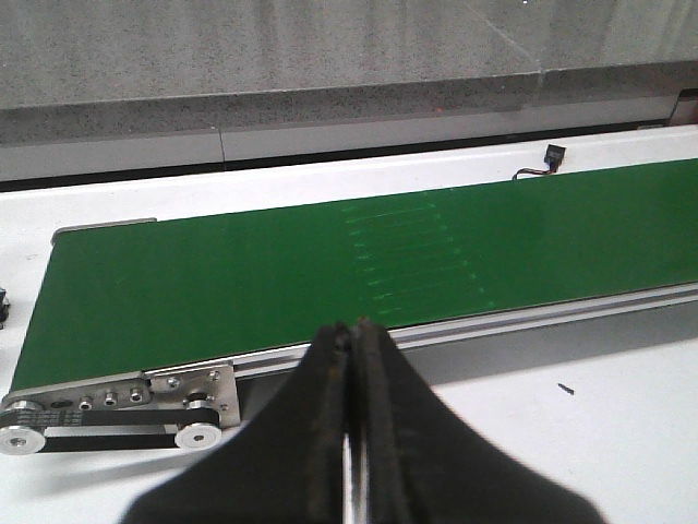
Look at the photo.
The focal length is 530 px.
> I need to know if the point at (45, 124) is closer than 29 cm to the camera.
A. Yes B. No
B
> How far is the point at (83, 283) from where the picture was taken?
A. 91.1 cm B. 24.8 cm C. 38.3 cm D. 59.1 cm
C
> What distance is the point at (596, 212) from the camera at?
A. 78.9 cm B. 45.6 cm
B
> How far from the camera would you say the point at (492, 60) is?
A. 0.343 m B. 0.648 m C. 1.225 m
B
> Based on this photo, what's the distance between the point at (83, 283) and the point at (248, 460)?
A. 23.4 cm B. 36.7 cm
B
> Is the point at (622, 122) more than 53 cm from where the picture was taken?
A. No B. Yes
B
